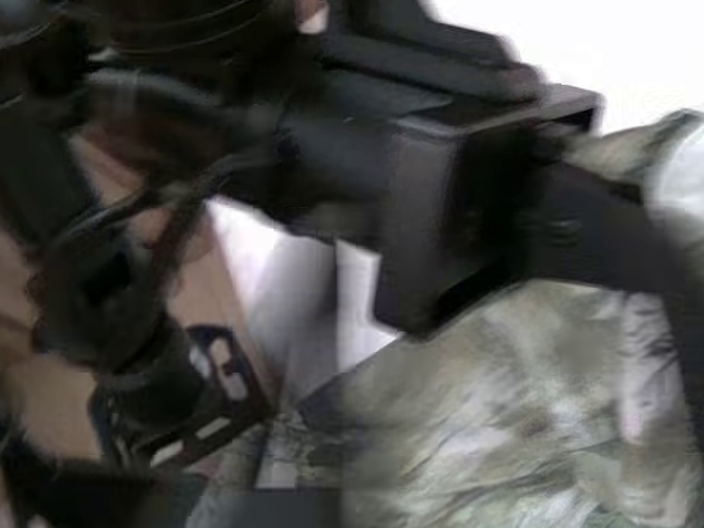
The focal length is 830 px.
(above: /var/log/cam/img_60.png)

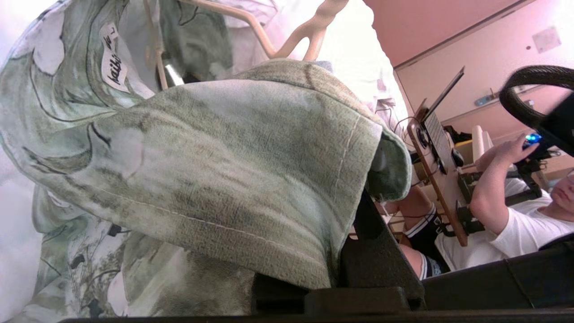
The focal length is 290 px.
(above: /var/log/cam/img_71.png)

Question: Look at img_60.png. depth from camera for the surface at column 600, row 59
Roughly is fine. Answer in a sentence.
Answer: The camera is separated from the surface at column 600, row 59 by 78 cm.

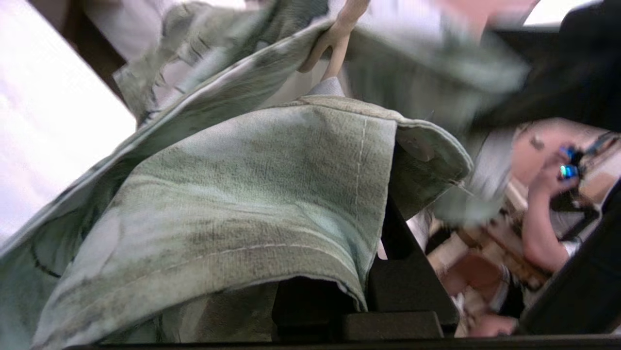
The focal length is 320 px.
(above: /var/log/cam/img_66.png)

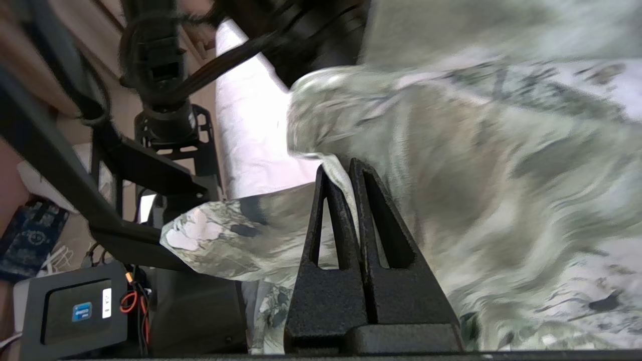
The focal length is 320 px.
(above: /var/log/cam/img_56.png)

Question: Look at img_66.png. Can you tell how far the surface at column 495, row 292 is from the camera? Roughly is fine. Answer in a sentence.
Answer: From the look of it, the surface at column 495, row 292 is 151 cm from the camera.

